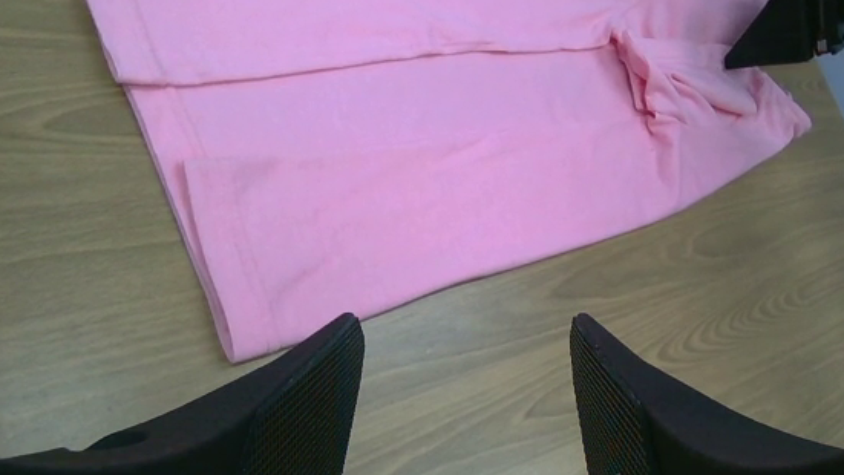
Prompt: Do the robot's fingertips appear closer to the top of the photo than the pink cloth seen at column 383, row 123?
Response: No.

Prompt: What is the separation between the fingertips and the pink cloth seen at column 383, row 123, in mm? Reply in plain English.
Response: About 257 millimeters from the pink cloth seen at column 383, row 123.

